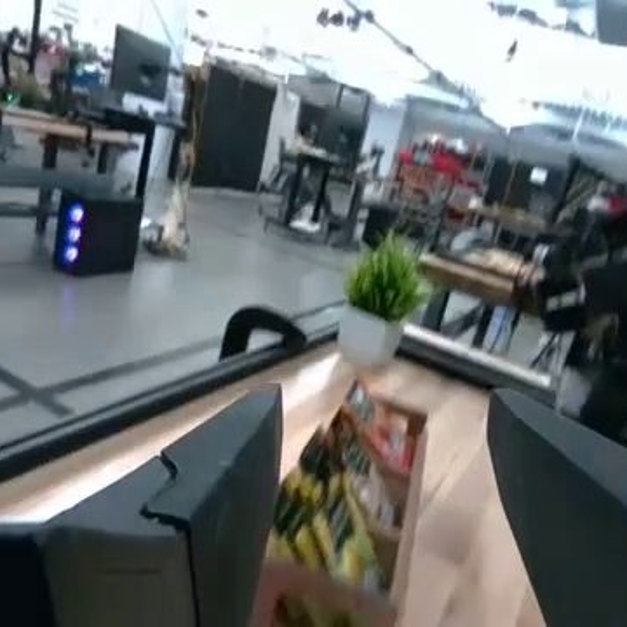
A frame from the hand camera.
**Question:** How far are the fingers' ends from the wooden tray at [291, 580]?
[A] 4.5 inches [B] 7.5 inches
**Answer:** B

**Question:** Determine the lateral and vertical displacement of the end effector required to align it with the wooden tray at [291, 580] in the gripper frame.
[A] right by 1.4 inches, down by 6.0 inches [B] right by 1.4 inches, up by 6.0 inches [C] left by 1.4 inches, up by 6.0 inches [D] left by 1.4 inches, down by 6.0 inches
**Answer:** D

